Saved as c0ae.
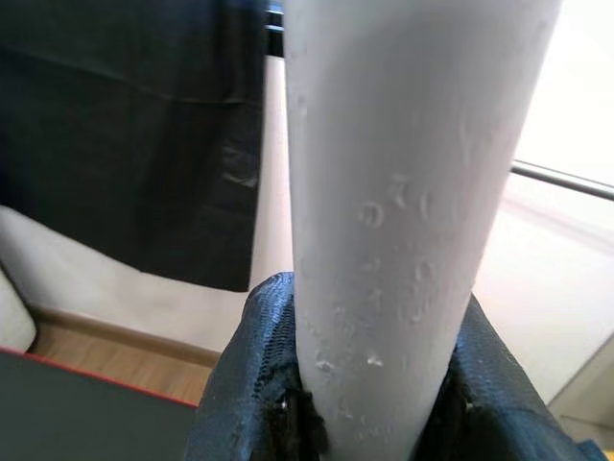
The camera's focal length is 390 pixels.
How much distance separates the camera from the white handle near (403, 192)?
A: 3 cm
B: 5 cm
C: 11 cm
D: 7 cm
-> B
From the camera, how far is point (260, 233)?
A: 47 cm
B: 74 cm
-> B
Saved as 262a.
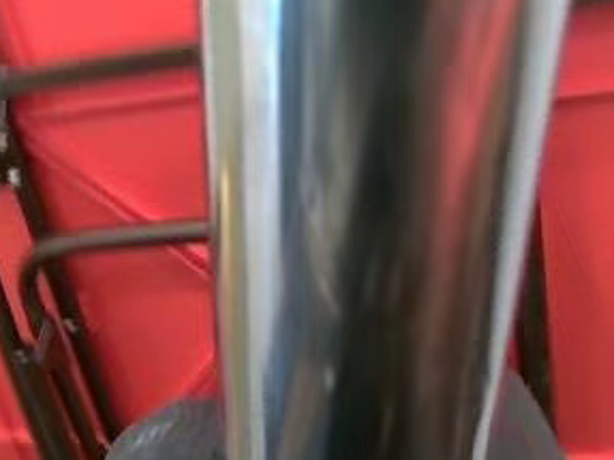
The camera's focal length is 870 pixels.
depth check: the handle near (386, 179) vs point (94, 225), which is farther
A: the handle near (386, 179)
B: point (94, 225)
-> B
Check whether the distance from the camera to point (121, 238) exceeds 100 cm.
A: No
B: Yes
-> A
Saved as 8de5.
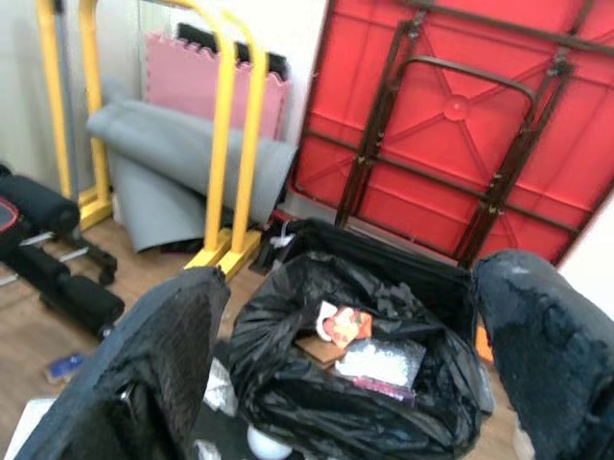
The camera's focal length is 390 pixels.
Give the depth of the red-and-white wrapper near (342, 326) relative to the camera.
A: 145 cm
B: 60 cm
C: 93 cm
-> C
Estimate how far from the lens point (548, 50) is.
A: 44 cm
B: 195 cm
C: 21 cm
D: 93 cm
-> D
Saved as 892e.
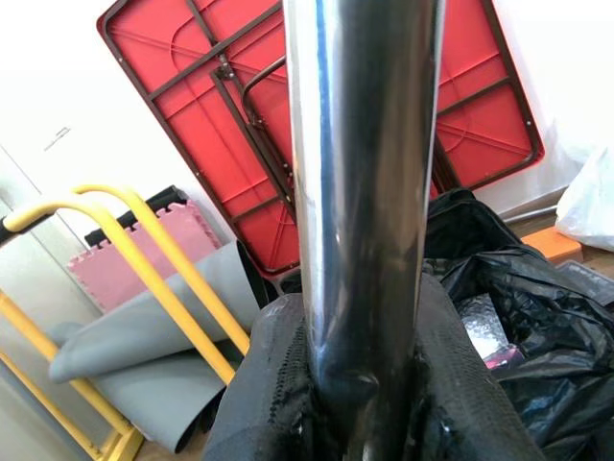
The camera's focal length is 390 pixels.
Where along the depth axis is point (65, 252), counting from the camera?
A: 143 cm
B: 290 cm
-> A
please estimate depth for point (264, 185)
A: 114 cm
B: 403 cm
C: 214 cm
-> A
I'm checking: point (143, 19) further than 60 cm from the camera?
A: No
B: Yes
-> B
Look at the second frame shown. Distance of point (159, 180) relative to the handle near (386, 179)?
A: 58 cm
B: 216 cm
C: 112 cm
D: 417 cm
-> A
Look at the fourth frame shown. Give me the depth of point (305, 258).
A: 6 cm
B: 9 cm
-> A
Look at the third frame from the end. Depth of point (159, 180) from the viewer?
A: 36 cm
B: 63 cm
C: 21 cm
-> B
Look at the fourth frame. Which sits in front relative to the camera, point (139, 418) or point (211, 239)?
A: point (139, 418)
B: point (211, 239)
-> A
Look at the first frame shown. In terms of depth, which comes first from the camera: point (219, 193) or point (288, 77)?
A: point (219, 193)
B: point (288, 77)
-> B
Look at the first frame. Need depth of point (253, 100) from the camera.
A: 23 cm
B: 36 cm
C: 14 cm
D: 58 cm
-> D
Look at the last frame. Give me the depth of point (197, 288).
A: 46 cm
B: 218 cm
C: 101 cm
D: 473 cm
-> C
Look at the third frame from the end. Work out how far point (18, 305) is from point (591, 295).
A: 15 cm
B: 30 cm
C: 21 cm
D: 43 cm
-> D
